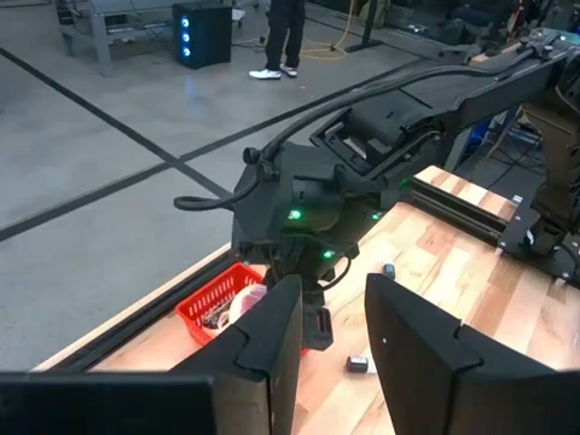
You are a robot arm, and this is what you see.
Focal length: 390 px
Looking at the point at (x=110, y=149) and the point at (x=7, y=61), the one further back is the point at (x=7, y=61).
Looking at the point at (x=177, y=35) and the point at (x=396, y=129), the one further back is the point at (x=177, y=35).
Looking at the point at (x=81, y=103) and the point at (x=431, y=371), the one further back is the point at (x=81, y=103).
